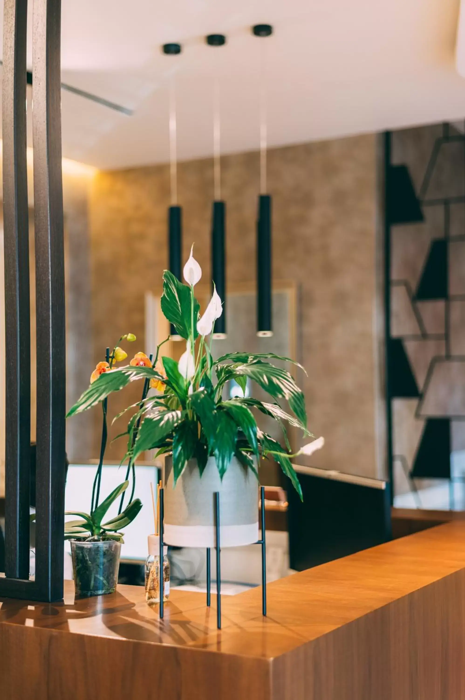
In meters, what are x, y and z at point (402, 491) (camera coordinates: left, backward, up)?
(-1.14, -5.43, -0.95)

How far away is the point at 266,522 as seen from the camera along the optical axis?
11.5 feet

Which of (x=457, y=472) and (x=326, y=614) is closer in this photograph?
(x=326, y=614)

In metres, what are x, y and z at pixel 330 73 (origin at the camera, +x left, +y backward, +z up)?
(-0.53, -4.37, 1.49)

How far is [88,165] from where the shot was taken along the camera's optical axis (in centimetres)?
642

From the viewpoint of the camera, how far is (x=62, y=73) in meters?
4.46

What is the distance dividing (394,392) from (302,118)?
1896 mm

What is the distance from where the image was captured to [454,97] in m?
4.79

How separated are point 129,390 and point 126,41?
295 centimetres

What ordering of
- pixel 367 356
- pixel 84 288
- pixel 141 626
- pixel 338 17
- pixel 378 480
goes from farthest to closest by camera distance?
pixel 84 288, pixel 367 356, pixel 338 17, pixel 378 480, pixel 141 626

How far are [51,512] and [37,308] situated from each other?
0.42 meters

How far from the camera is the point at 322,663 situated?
1332 mm

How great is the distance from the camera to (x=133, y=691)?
1.33m

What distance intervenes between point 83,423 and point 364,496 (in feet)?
13.7

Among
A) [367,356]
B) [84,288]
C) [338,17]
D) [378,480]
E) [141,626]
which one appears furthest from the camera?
[84,288]

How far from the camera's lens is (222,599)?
5.19ft

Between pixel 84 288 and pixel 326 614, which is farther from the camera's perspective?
pixel 84 288

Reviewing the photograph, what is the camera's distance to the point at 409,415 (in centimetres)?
552

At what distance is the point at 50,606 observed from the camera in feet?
5.18

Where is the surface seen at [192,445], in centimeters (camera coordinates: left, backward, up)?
(7, -140, -16)

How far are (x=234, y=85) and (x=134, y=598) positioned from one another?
352cm

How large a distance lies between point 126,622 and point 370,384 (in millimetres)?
4139

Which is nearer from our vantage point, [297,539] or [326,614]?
[326,614]
